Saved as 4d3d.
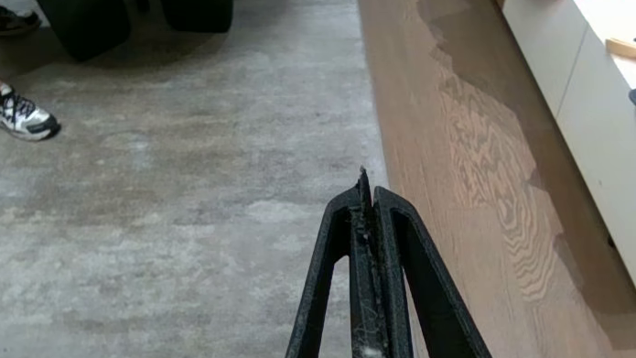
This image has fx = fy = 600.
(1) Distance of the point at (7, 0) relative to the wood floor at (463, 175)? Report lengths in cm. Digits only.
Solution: 188
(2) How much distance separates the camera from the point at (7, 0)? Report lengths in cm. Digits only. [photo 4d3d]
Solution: 235
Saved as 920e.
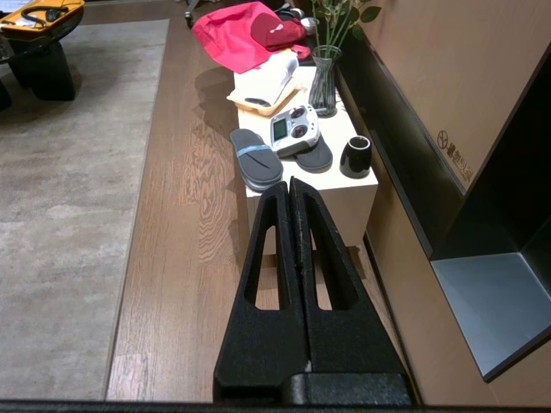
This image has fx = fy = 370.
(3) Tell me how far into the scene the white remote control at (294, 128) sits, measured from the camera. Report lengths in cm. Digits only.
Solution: 114
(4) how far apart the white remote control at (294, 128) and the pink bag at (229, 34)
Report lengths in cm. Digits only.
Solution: 74
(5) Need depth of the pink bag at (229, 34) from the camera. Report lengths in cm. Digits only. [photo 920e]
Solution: 161
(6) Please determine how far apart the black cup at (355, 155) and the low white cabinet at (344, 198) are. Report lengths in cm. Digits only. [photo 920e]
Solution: 13
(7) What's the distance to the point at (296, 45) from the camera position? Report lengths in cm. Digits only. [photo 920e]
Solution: 165
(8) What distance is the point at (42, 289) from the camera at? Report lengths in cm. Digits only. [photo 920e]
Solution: 127
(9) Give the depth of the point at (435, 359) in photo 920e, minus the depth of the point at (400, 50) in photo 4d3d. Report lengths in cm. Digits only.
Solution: -111
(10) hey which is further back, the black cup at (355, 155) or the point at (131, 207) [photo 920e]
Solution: point at (131, 207)
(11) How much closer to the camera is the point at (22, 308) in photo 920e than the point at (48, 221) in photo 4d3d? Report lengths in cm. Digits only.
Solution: 34
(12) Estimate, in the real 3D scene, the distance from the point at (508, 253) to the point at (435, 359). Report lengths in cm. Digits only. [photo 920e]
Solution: 35
